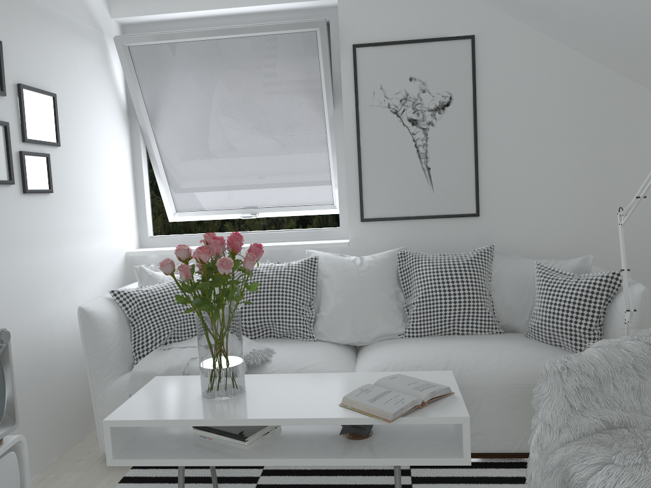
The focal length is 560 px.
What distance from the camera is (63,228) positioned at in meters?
2.91

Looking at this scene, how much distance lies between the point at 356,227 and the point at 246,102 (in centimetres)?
107

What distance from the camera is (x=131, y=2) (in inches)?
138

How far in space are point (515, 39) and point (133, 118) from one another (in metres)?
2.45

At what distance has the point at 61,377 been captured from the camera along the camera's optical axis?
2.83 meters

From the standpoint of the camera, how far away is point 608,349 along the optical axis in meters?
1.81

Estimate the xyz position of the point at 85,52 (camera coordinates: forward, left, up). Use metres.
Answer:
(3.21, 1.36, 1.09)

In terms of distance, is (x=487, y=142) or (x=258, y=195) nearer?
(x=487, y=142)

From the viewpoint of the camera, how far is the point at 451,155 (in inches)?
134

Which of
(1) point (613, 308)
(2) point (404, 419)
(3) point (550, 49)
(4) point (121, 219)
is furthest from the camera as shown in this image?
(4) point (121, 219)

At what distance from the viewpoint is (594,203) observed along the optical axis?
11.0 ft

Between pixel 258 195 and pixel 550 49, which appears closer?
pixel 550 49

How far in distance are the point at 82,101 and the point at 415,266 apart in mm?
2064

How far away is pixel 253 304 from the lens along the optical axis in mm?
3073

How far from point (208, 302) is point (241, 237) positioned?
0.99 feet

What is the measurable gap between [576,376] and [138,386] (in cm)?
185

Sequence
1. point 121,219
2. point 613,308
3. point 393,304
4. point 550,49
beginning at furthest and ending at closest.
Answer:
point 121,219 > point 550,49 > point 393,304 > point 613,308

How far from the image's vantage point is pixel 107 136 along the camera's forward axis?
3.42 metres

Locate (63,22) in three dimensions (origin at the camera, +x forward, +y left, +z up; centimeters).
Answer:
(299, 139, 117)

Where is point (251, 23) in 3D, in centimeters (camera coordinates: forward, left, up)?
(359, 47, 140)

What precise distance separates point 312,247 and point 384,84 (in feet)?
3.54

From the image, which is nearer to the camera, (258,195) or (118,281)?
(118,281)

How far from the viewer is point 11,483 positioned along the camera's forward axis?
1.85 m
